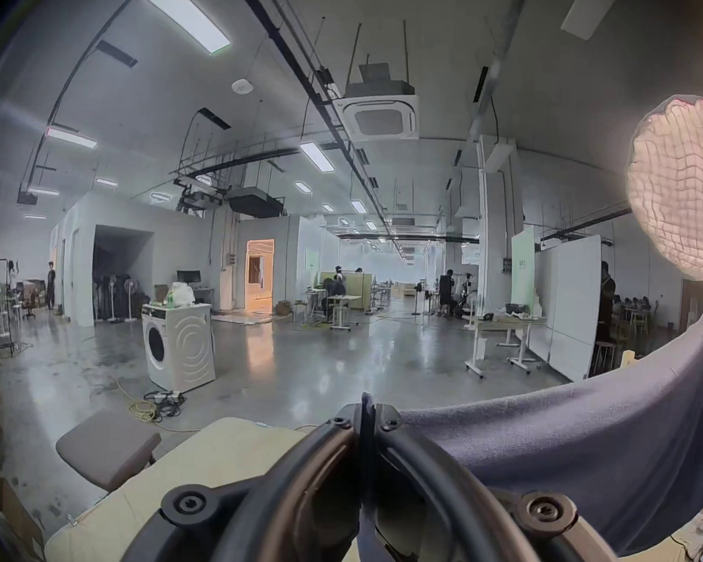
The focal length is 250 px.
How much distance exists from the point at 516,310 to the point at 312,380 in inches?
118.06

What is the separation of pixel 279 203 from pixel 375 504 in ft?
25.39

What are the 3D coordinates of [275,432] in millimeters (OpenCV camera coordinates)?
(-348, 652, 930)

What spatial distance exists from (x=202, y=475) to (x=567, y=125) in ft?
24.82

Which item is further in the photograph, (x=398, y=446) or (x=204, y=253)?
(x=204, y=253)

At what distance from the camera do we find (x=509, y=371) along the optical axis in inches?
108.35

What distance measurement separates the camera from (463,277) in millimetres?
6725

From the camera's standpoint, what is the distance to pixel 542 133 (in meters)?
4.25

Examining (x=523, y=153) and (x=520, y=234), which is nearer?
(x=520, y=234)

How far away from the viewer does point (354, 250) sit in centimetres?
767.2

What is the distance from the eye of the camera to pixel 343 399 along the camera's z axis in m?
2.27

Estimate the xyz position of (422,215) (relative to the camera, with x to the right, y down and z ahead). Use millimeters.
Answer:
(2202, -2093, 7469)

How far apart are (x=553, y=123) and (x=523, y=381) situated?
574.7cm

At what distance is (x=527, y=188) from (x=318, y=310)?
670.4 cm

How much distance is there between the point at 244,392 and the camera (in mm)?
2254

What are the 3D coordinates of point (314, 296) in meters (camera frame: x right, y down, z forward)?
(-1.000, 0.411, 6.655)

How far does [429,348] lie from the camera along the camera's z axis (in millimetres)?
4122

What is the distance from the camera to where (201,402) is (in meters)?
1.85

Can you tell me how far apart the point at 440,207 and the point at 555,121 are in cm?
431.4

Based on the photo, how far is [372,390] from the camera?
2485mm

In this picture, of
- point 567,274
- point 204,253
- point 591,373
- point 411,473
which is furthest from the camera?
point 204,253

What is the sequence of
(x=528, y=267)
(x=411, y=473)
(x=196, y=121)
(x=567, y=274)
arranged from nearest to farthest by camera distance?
1. (x=411, y=473)
2. (x=567, y=274)
3. (x=528, y=267)
4. (x=196, y=121)

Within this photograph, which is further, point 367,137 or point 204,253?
point 204,253
